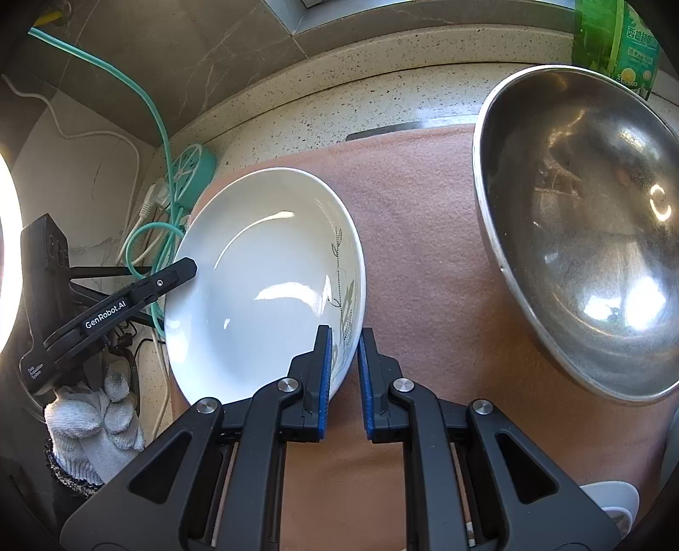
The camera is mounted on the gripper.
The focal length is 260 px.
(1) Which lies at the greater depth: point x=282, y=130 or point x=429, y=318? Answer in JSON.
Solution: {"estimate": "point x=282, y=130"}
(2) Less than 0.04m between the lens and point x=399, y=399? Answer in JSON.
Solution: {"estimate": false}
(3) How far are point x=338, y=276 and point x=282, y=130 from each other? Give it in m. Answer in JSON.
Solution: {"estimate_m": 0.226}
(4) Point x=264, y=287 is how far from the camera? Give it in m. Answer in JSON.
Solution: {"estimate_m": 0.175}
